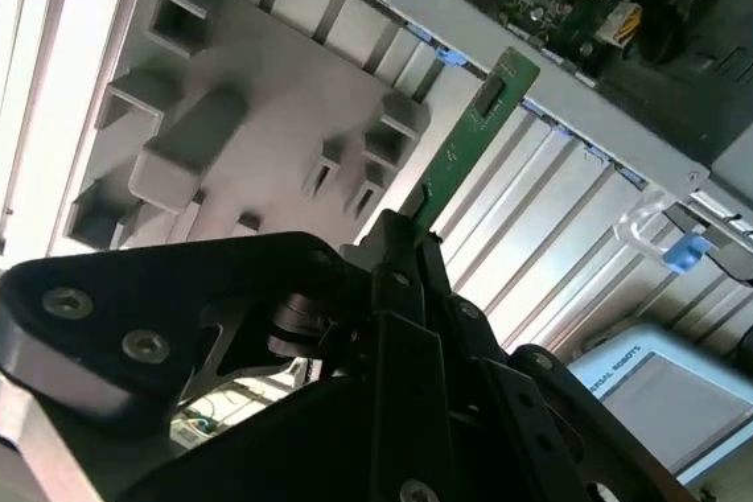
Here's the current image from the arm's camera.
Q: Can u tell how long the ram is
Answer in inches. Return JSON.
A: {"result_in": 2.2}
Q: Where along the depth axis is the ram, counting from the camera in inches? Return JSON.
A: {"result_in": 6.1}
